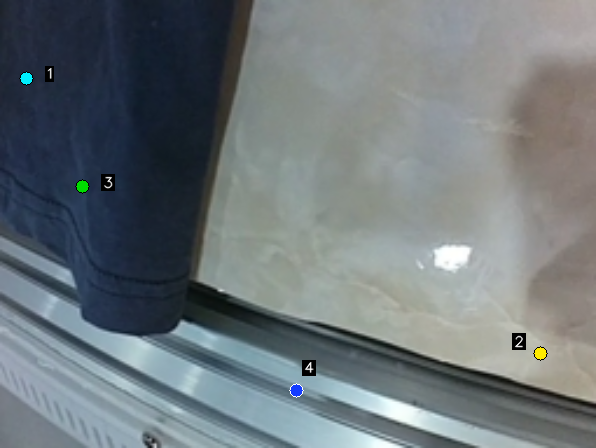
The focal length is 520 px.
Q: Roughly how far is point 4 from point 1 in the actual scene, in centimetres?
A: 14.6 cm.
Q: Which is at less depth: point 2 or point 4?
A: Point 2.
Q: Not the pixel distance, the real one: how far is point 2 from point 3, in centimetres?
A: 14.4 cm.
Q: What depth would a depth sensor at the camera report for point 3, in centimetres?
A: 15.6 cm.
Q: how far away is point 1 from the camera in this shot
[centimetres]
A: 16.4 cm.
